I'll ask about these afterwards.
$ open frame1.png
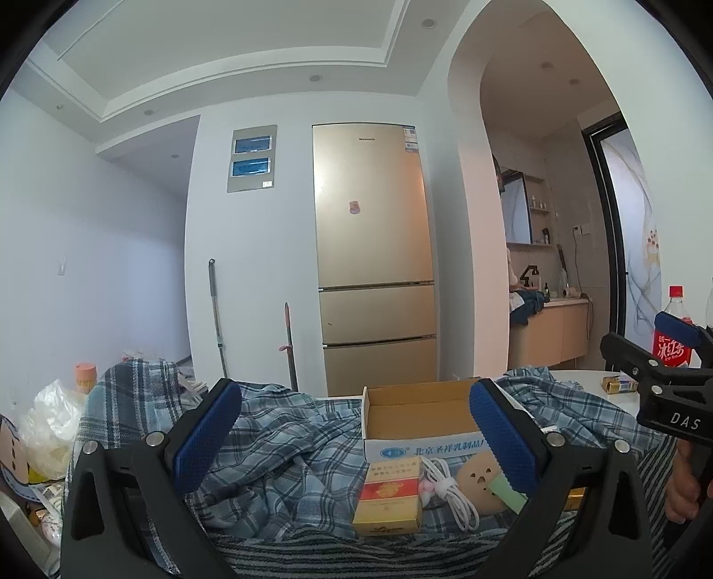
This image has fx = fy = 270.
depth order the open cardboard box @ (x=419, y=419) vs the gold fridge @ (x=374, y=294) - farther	The gold fridge
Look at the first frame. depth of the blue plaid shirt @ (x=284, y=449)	1.0 feet
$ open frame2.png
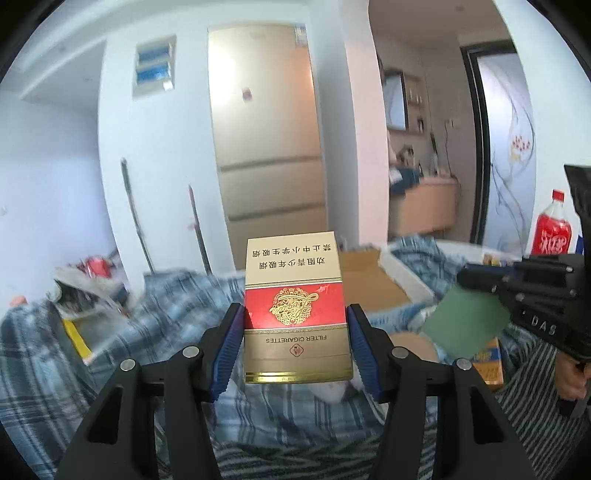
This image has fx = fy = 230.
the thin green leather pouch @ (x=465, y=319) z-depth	0.5 feet
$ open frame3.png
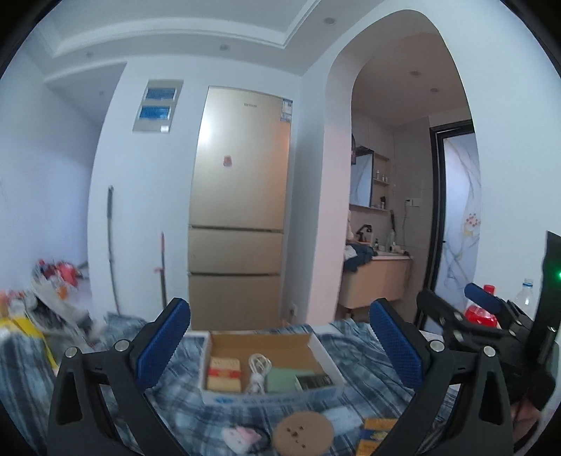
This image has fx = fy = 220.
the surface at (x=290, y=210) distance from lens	5.9 feet
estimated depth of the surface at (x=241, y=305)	3.8 feet
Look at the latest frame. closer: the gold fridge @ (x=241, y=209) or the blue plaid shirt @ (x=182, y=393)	The blue plaid shirt
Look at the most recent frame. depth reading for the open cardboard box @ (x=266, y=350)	1.4 feet
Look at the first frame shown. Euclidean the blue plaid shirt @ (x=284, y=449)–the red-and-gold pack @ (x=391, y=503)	0.6 feet
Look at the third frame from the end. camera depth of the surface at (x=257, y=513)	0.6 feet
